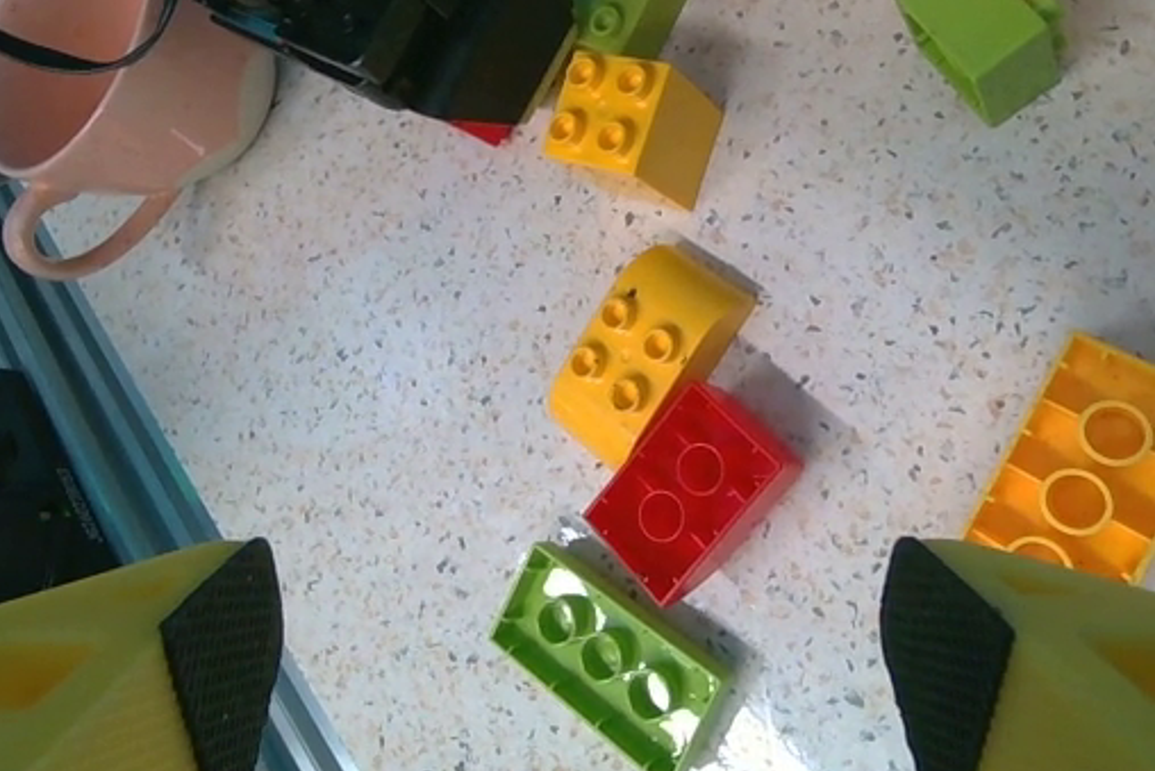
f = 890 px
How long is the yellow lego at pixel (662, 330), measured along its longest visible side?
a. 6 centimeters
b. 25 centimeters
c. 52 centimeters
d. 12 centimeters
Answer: a
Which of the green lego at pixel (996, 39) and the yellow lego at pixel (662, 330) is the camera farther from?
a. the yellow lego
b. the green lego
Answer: a
